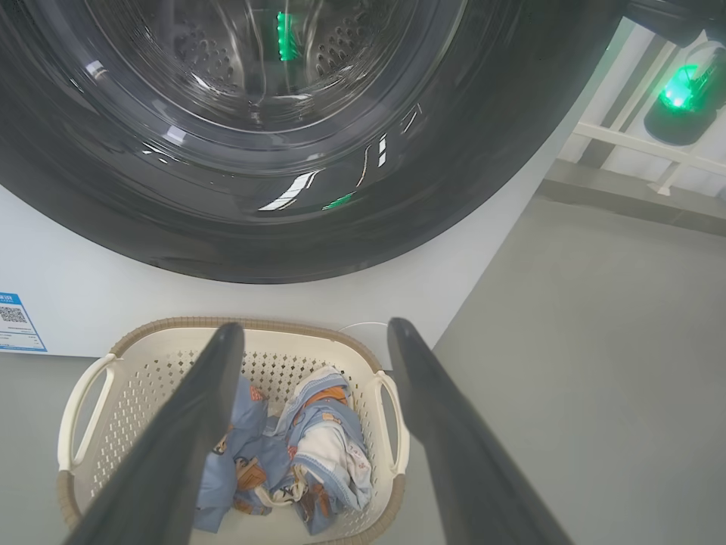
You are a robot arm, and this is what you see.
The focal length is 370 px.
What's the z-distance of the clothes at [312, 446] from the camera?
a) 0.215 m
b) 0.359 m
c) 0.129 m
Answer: b
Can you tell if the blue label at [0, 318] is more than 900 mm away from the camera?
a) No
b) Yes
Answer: a
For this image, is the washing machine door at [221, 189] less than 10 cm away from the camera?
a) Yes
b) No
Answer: b
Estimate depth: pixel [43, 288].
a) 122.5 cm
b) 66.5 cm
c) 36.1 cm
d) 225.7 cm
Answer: c
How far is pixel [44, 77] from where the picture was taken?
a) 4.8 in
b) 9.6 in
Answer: b
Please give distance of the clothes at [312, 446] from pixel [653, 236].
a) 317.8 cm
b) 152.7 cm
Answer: b
